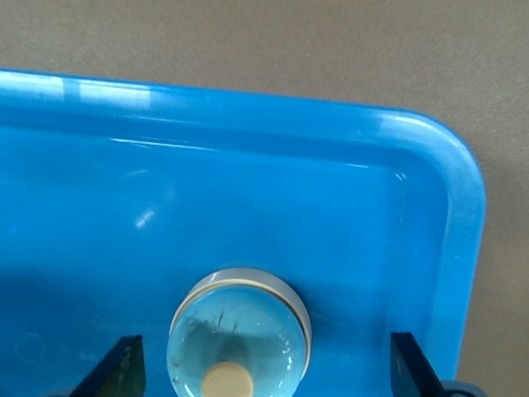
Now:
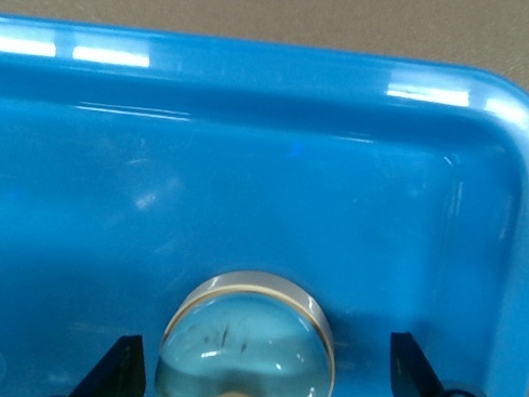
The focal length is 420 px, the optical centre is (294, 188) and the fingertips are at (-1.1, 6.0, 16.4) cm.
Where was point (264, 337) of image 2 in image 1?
[252, 320]
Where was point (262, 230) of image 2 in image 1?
[250, 235]
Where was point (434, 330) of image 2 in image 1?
[390, 311]
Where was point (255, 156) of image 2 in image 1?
[243, 175]
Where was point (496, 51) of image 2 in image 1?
[436, 88]
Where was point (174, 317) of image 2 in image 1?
[182, 305]
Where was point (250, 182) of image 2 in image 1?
[239, 196]
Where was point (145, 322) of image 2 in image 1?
[158, 310]
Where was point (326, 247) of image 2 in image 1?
[301, 247]
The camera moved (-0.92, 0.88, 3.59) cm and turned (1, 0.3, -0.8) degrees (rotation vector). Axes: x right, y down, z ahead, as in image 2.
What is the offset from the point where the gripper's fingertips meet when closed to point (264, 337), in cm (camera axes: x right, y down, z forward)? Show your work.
Match in image 1: (252, 320)
Lens distortion: small
With the camera's turn undone = (252, 320) rotated by (-1, -0.3, 0.8) degrees = (248, 328)
Parallax in x = 248 − 264 = -16 px
Pixels from centre = 248 − 294 = -46 px
Depth = (focal length × move right − pixels from centre × move ahead) ÷ parallax = (420 × (-0.92) − (-46) × 3.59) ÷ (-16) = (-386.4 − (-165.14)) ÷ (-16) = -221.26 ÷ (-16) = 13.8 cm
Right of the camera = (x − centre x) × depth ÷ focal length = (264 − 294) × 13.8 ÷ 420 = -1.0 cm
Down from the camera = (y − centre y) × depth ÷ focal length = (337 − 188) × 13.8 ÷ 420 = 4.9 cm
Offset = (right, down, depth) − fingertips = (-1.0, 4.9, 13.8) − (-1.1, 6.0, 16.4) = (0.1, -1.1, -2.6) cm
If I closed now, would that point be between the fingertips? maybe
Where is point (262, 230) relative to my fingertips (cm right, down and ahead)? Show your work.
Match in image 1: (250, 235)
Lens distortion: small
With the camera's turn undone = (250, 235) rotated by (-1, -0.3, 0.8) degrees = (247, 242)
Parallax in x = 247 − 262 = -15 px
Pixels from centre = 247 − 294 = -47 px
Depth = (focal length × move right − pixels from centre × move ahead) ÷ parallax = (420 × (-0.92) − (-47) × 3.59) ÷ (-15) = (-386.4 − (-168.73)) ÷ (-15) = -217.67 ÷ (-15) = 14.5 cm
Right of the camera = (x − centre x) × depth ÷ focal length = (262 − 294) × 14.5 ÷ 420 = -1.1 cm
Down from the camera = (y − centre y) × depth ÷ focal length = (230 − 188) × 14.5 ÷ 420 = 1.4 cm
Offset = (right, down, depth) − fingertips = (-1.1, 1.4, 14.5) − (-1.1, 6.0, 16.4) = (0.0, -4.6, -1.9) cm
If I closed now, would that point be between the fingertips? no
